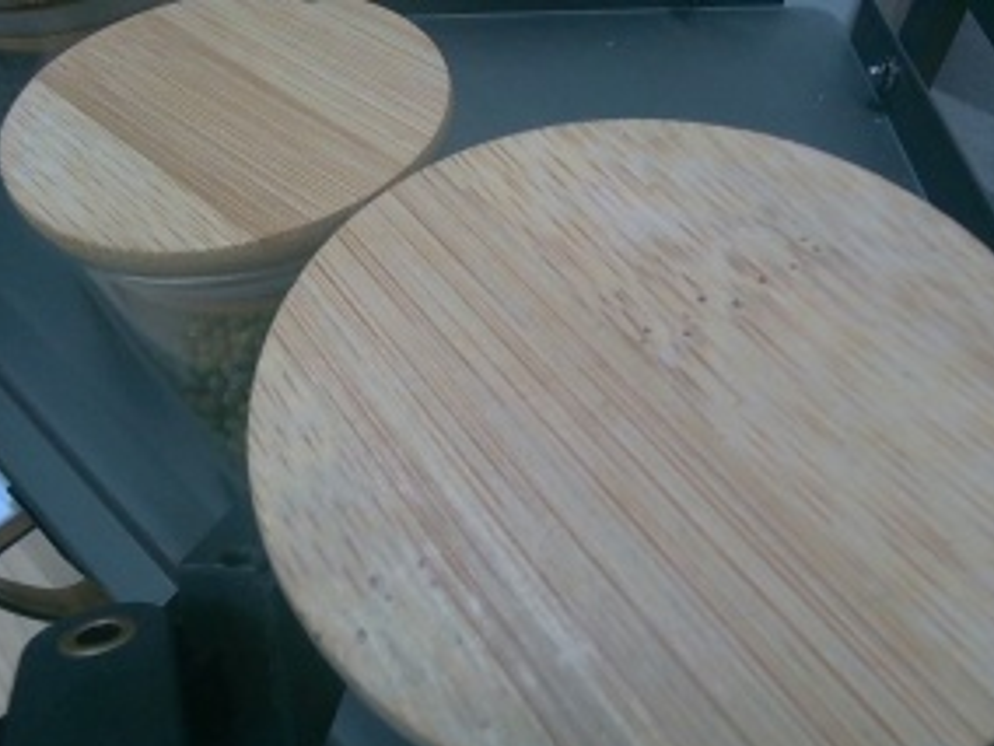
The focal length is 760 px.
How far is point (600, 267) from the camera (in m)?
0.06
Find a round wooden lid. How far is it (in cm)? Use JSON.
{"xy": [232, 113], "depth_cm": 11.2}
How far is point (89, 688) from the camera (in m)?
0.06
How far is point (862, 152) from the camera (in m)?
0.23
